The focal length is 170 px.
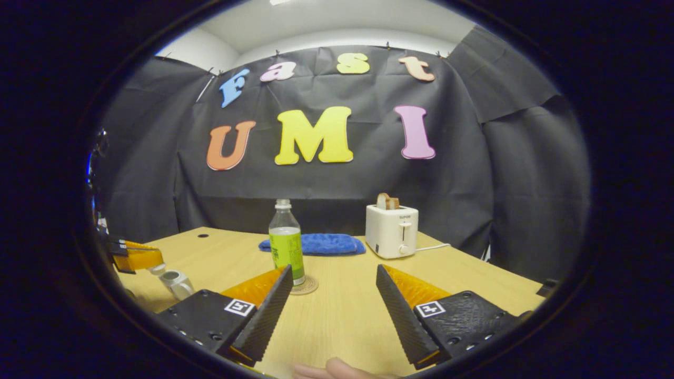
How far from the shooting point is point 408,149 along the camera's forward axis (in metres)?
0.640

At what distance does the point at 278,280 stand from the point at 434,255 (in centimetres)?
49.2

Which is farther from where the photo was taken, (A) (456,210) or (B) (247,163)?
(B) (247,163)

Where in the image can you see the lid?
[156, 269]

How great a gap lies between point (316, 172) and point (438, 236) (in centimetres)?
64.8

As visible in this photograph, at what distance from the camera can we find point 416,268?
369 millimetres

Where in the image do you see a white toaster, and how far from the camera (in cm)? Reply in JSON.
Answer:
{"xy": [391, 231], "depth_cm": 44.2}

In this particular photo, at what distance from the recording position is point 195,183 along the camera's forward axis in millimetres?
763

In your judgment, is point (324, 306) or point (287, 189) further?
point (287, 189)

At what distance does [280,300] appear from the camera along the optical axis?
9.7cm

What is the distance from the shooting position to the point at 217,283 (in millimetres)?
256

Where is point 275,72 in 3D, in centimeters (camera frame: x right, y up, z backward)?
(-42.0, 91.7, -77.2)

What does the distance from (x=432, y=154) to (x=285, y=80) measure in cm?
94.3

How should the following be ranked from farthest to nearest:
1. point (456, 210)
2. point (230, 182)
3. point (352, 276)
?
point (230, 182), point (456, 210), point (352, 276)

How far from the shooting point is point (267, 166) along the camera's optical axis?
2.408ft

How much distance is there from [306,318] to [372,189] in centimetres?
57.7

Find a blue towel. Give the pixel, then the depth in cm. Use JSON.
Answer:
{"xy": [316, 243], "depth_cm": 54.3}

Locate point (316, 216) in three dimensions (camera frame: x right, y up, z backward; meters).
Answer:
(-0.094, -0.106, -0.707)

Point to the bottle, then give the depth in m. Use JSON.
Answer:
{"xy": [286, 247], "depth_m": 0.279}

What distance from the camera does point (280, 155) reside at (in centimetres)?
73.6

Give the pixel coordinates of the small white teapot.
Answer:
(177, 284)

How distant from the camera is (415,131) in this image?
63.0cm
